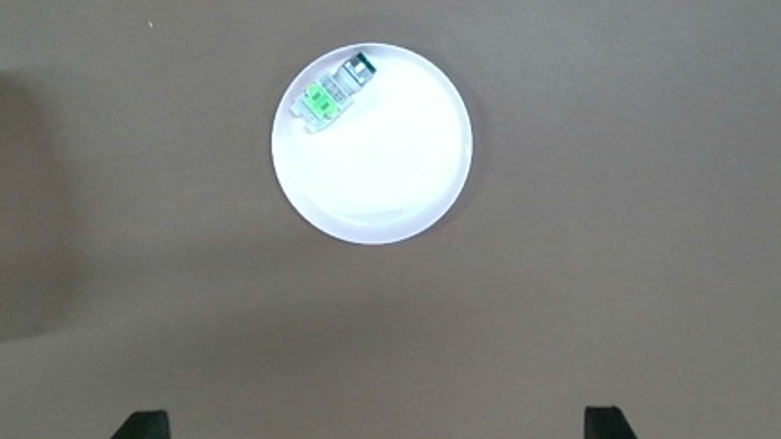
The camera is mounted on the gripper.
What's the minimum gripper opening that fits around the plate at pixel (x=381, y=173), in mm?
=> 186 mm.
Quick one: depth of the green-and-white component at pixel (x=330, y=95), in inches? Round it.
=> 25 in.
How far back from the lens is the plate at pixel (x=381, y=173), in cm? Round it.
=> 66 cm.
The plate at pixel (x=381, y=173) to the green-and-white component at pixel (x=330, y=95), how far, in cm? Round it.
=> 9 cm.
